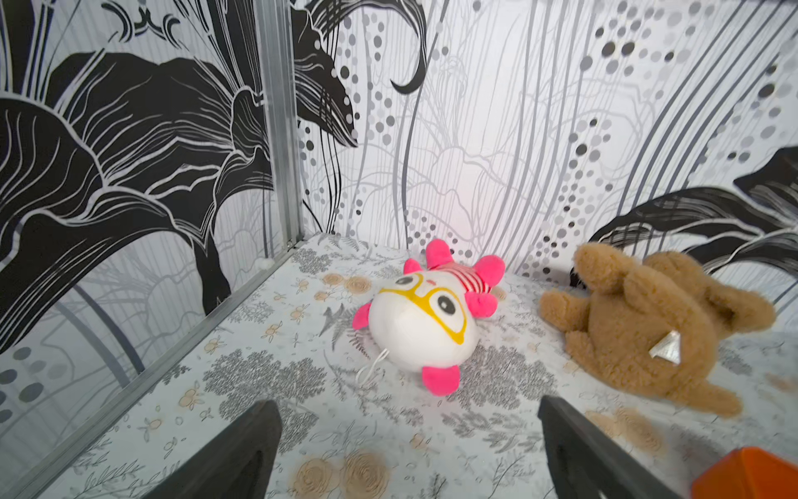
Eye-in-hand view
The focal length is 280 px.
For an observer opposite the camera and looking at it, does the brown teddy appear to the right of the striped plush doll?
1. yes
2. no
2. no

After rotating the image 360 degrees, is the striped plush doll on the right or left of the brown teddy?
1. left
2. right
1. left

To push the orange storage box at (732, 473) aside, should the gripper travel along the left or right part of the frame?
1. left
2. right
2. right

